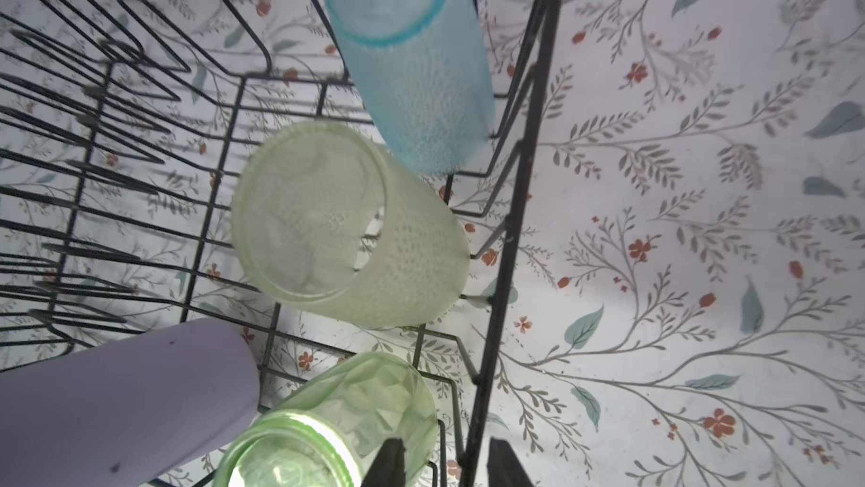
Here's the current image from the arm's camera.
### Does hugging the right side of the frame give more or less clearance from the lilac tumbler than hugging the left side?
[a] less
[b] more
[b] more

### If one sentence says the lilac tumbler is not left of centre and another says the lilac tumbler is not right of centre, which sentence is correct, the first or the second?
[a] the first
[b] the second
[b] the second

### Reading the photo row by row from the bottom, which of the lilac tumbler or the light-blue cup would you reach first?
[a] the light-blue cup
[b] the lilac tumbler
[b] the lilac tumbler

